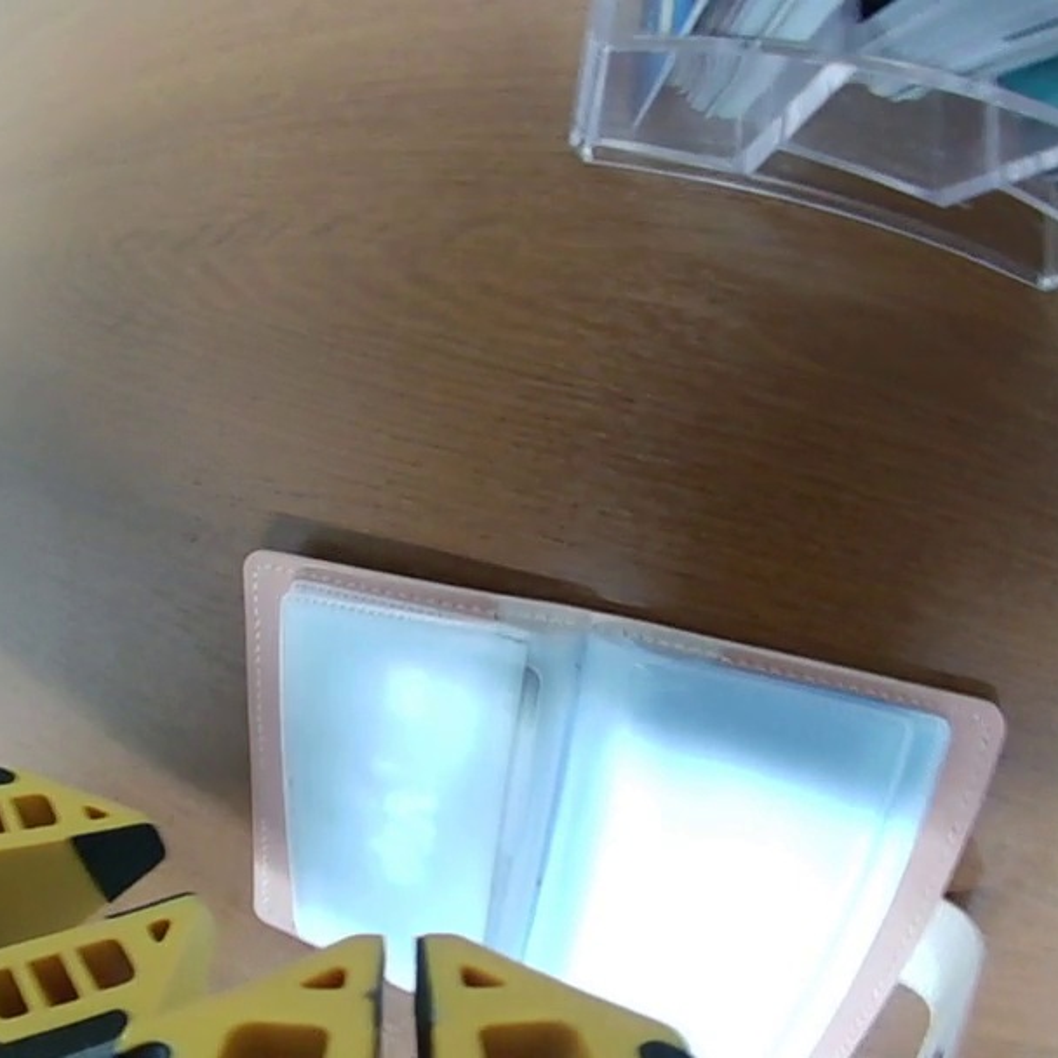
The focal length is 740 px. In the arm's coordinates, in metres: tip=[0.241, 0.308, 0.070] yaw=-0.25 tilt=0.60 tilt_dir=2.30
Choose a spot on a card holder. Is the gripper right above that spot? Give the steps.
Card holder: at (702, 829)
Where the gripper would land: (580, 783)
Offset right in the picture ≈ 0.025 m
Offset up in the picture ≈ -0.006 m
Picture right, in the arm's axes = (cos(yaw), sin(yaw)) = (cos(-0.25), sin(-0.25)) = (0.969, -0.247)
Picture up, in the arm's axes = (-sin(yaw), cos(yaw)) = (0.247, 0.969)
Move = offset right · picture right + offset up · picture up = 0.025 · (0.969, -0.247) + (-0.006) · (0.247, 0.969) = (0.023, -0.012) m
Target = tip + move = (0.241, 0.308) + (0.023, -0.012) = (0.264, 0.296) m
Length of the move = √(0.023² + (-0.012)²) = 0.026 m
Lined up (within 0.02 m)? 0.026 ≥ 0.02, so no
